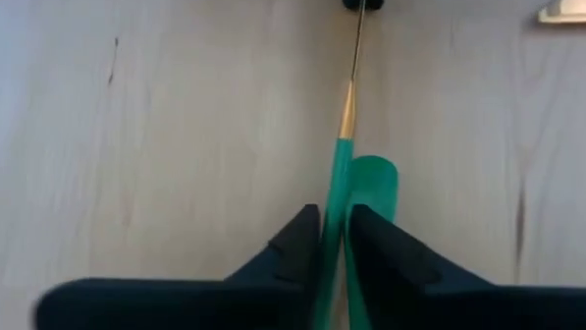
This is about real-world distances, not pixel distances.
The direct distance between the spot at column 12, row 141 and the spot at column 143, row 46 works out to 6 cm.
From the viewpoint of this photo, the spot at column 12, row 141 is 11 cm away.
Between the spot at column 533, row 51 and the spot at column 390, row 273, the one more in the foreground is the spot at column 390, row 273.
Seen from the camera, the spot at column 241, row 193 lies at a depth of 10 cm.
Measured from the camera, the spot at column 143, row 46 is 11 cm away.
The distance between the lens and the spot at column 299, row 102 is 10 cm.
